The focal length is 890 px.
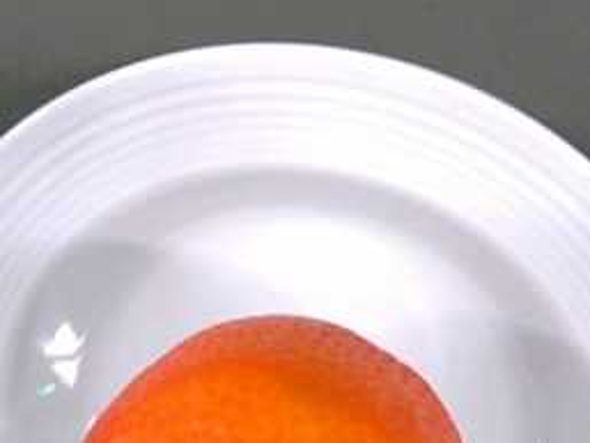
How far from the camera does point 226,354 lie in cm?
13.9

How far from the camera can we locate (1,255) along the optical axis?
23.6 centimetres

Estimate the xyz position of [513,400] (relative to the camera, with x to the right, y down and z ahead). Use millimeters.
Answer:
(60, 49, 242)

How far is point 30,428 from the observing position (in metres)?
0.26

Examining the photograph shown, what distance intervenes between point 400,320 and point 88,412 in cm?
9.6

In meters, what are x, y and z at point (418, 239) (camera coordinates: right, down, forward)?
(0.032, 0.005, 0.231)

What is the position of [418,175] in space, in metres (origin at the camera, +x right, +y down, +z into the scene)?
(0.030, -0.011, 0.215)

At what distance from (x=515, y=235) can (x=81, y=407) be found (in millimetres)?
134

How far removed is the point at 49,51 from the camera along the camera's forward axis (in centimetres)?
24.2

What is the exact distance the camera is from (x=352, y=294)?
24.3cm

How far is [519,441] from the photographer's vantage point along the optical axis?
0.25 meters

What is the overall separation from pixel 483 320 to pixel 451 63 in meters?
0.07

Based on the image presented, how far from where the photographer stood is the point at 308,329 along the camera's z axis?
0.490 feet

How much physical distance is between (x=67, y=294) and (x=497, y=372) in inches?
4.67

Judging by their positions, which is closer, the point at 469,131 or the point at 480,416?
the point at 469,131

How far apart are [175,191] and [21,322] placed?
5.9 cm

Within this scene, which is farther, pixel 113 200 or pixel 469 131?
pixel 113 200

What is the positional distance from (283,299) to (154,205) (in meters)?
0.04

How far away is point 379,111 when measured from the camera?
0.21 meters

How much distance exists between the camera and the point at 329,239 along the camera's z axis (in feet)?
0.78
